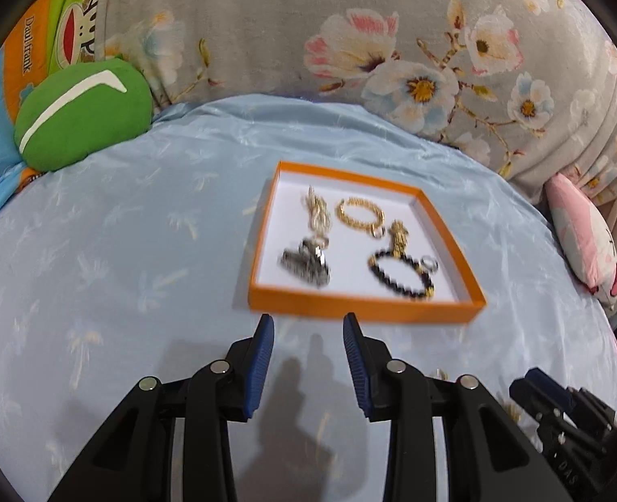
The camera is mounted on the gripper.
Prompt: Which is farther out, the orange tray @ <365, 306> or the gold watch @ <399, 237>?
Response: The gold watch is further away.

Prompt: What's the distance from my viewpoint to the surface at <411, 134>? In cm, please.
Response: Estimated at 51.9 cm.

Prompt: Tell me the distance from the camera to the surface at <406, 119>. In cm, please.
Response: 48.7 cm from the camera.

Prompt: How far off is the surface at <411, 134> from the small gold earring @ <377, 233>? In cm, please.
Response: Just about 39.5 cm.

